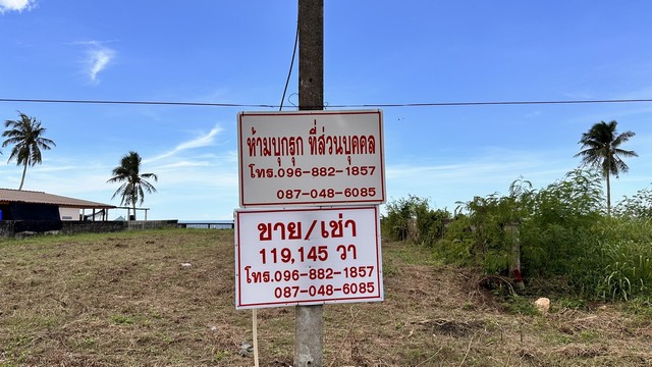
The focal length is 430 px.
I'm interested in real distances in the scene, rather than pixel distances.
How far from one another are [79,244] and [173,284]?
807cm

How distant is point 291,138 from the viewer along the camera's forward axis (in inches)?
99.0

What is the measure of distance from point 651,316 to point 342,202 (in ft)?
17.2

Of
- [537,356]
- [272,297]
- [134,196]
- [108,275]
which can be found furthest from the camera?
[134,196]

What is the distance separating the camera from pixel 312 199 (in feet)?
8.21

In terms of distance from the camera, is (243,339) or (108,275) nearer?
(243,339)

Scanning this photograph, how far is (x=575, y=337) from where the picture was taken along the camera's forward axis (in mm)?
4781

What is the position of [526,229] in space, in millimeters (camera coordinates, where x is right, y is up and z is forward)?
(3222, -746, 6871)

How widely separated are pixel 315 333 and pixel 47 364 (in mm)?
2854

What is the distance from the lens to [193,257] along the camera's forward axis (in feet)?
34.1

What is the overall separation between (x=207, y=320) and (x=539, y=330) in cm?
411

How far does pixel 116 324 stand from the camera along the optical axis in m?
5.12

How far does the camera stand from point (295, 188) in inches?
98.5

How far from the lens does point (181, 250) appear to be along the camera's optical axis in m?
11.9

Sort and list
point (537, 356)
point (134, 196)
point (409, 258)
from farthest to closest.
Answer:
1. point (134, 196)
2. point (409, 258)
3. point (537, 356)

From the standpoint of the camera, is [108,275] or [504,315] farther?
[108,275]

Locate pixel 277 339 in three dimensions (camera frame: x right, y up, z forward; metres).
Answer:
(-0.53, -1.71, 4.68)

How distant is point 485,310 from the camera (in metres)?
6.20

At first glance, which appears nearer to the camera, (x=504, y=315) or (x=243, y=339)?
(x=243, y=339)

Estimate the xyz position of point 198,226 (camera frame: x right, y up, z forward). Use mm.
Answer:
(-9309, -3152, 31078)

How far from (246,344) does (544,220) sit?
531cm

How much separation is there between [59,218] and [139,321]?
3041 centimetres

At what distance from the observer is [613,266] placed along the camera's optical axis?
21.9 feet
